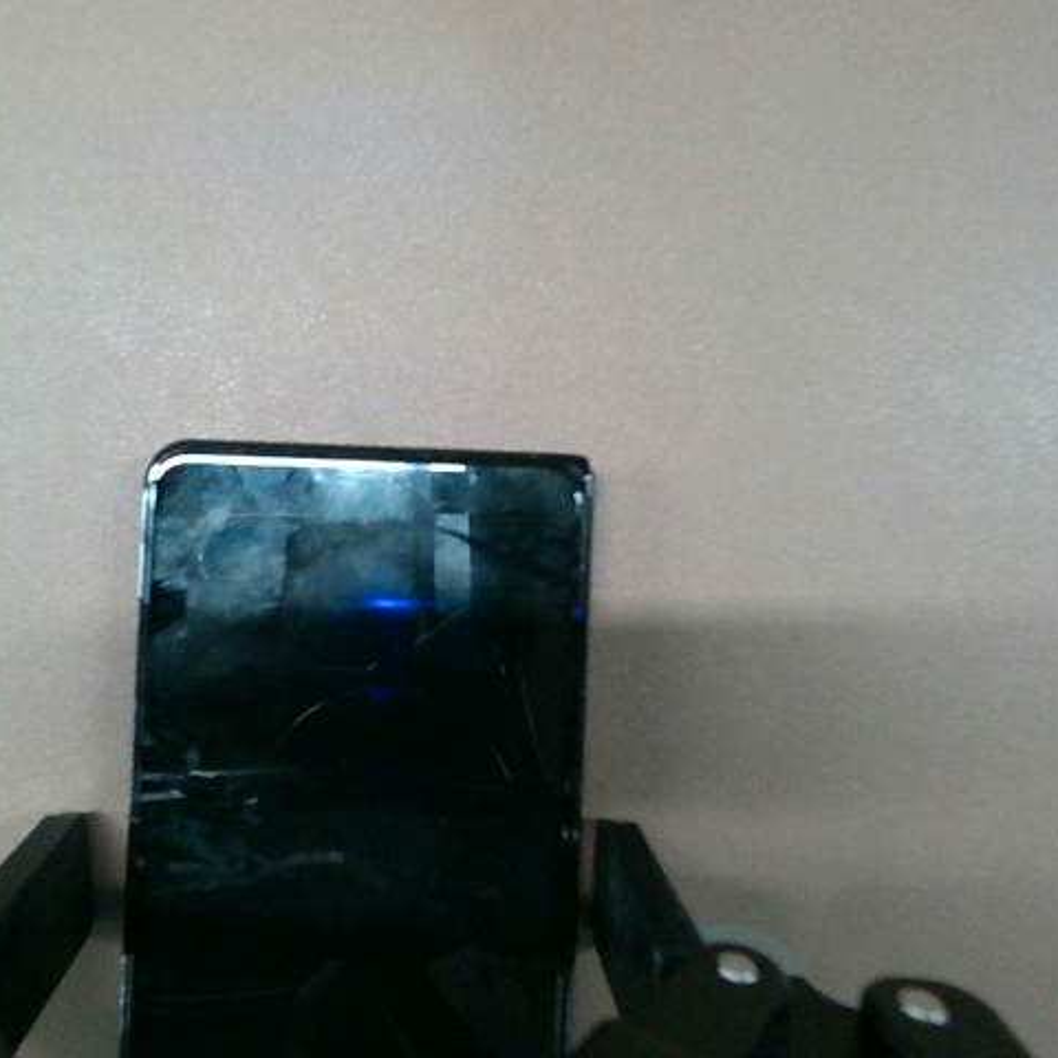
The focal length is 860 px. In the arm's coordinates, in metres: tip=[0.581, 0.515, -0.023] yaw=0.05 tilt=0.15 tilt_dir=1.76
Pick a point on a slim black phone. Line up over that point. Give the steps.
Slim black phone: at (358, 706)
Spot straight below the gripper: (348, 843)
Offset right in the picture ≈ 0.005 m
Offset up in the picture ≈ 0.031 m
Picture right, in the arm's axes = (cos(yaw), sin(yaw)) = (cos(0.05), sin(0.05)) = (0.999, 0.050)
Picture up, in the arm's axes = (-sin(yaw), cos(yaw)) = (-0.050, 0.999)
Move = offset right × picture right + offset up × picture up = 0.005 × (0.999, 0.050) + 0.031 × (-0.050, 0.999) = (0.003, 0.031) m
New position = tip + move = (0.581, 0.515) + (0.003, 0.031) = (0.584, 0.546) m
Length of the move = √(0.003² + 0.031²) = 0.031 m
Lined up before moving (within 0.02 m)? 0.031 ≥ 0.02, so no
